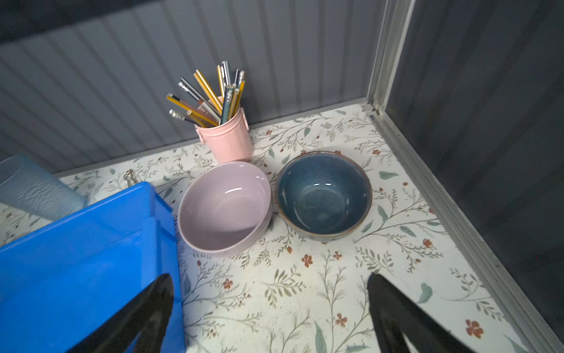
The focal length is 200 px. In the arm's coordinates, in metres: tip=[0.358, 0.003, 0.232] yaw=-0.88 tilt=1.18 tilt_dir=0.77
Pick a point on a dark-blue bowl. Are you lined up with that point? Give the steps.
Dark-blue bowl: at (323, 196)
Where the gripper would land, going straight down: (299, 326)
Gap right in the image ~ 0.060 m
Gap up in the image ~ 0.176 m
Image right, in the arm's axes = (cos(yaw), sin(yaw)) = (cos(-0.88), sin(-0.88)) = (0.637, -0.771)
Image up, in the arm's axes = (-sin(yaw), cos(yaw)) = (0.771, 0.637)
Move = gap right * image right + gap up * image up = 0.060 * (0.637, -0.771) + 0.176 * (0.771, 0.637) = (0.174, 0.066) m
Target = tip + move = (0.358, 0.003) + (0.174, 0.066) = (0.532, 0.069) m
Length of the move = sqrt(0.174**2 + 0.066**2) = 0.186 m
Lined up (within 0.02 m)? 0.186 >= 0.02, so no
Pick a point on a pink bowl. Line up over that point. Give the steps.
Pink bowl: at (224, 208)
Where the gripper would land, going straight down: (299, 326)
Gap right in the image ~ -0.130 m
Gap up in the image ~ 0.179 m
Image right, in the arm's axes = (cos(yaw), sin(yaw)) = (cos(-0.88), sin(-0.88)) = (0.637, -0.771)
Image up, in the arm's axes = (-sin(yaw), cos(yaw)) = (0.771, 0.637)
Move = gap right * image right + gap up * image up = -0.130 * (0.637, -0.771) + 0.179 * (0.771, 0.637) = (0.055, 0.214) m
Target = tip + move = (0.358, 0.003) + (0.055, 0.214) = (0.413, 0.217) m
Length of the move = sqrt(0.055**2 + 0.214**2) = 0.221 m
Lined up before moving (within 0.02 m)? 0.221 >= 0.02, so no
